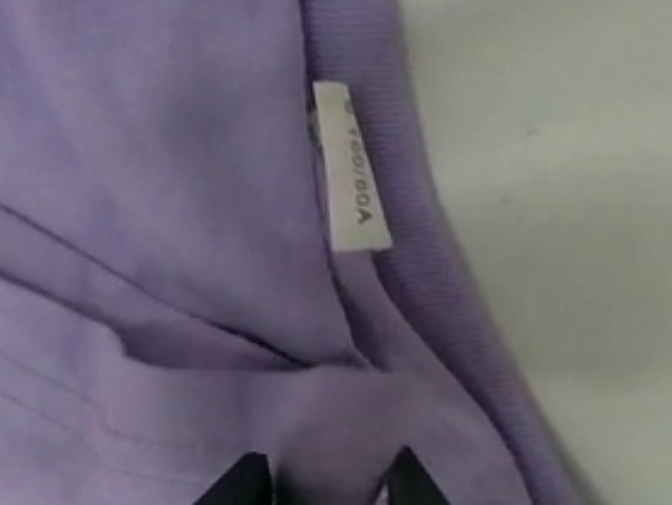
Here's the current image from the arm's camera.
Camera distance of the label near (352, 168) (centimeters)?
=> 15 cm
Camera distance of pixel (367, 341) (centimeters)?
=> 16 cm
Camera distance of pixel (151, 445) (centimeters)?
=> 19 cm
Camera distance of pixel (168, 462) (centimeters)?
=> 19 cm
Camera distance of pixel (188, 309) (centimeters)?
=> 18 cm
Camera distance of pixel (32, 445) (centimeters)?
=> 21 cm
